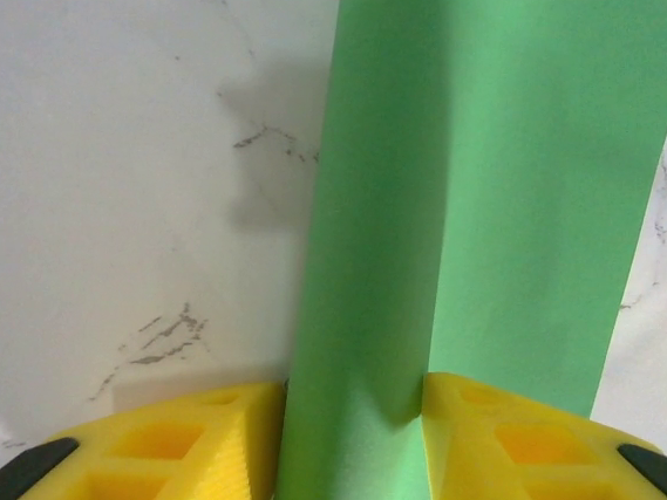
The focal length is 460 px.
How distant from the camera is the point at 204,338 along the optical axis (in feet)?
0.267

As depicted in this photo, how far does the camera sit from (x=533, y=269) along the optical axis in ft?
0.336

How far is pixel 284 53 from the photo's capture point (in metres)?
0.075

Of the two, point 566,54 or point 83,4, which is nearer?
point 83,4

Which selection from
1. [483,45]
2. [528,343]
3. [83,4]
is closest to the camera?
[83,4]

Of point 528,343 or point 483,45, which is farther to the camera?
point 528,343

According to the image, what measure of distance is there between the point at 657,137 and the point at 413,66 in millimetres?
71

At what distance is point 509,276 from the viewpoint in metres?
0.100

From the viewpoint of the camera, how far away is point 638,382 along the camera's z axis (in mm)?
126

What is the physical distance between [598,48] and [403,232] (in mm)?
61

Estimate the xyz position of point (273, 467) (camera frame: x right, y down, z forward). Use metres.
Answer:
(-0.012, 0.043, 0.089)

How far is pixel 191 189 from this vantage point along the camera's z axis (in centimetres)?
7.5

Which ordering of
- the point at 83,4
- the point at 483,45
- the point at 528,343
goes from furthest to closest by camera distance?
the point at 528,343 > the point at 483,45 > the point at 83,4

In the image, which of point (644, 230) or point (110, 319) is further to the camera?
point (644, 230)

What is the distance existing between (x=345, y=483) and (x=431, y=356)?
0.031 metres

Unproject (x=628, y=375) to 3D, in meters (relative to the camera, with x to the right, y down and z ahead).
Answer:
(0.082, 0.035, 0.124)

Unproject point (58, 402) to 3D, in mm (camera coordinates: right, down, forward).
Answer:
(-45, 25, 75)

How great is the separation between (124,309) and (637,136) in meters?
0.115

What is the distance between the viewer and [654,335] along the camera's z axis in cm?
12.4

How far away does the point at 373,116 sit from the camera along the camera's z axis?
0.078 metres

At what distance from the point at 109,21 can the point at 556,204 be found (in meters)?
0.092

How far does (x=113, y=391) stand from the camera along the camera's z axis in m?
0.078

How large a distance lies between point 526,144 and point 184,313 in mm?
75
